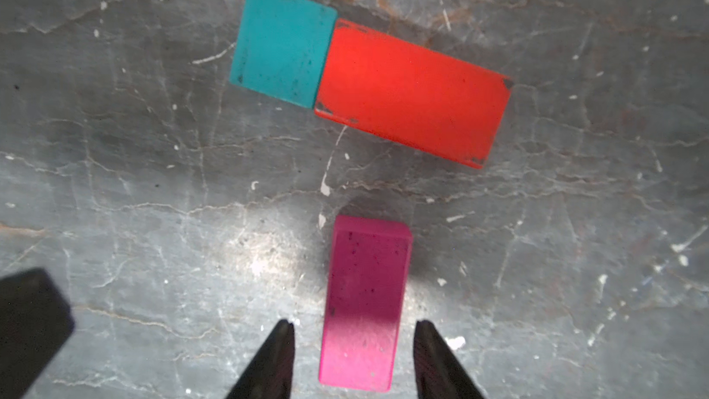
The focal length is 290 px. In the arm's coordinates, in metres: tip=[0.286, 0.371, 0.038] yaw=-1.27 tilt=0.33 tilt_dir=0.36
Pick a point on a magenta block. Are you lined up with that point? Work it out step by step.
Magenta block: at (366, 298)
Going straight down, the gripper lands at: (360, 315)
Error right in the image ≈ 0.003 m
Error up in the image ≈ 0.005 m
Image right, in the arm's axes = (cos(yaw), sin(yaw)) = (cos(-1.27), sin(-1.27)) = (0.296, -0.955)
Image up, in the arm's axes = (-sin(yaw), cos(yaw)) = (0.955, 0.296)
Move = error right × image right + error up × image up = 0.003 × (0.296, -0.955) + 0.005 × (0.955, 0.296) = (0.006, -0.001) m
Goal = tip + move = (0.286, 0.371) + (0.006, -0.001) = (0.292, 0.370) m
Distance to move = √(0.006² + (-0.001)²) = 0.006 m
Lined up (within 0.02 m)? 0.006 < 0.02, so yes
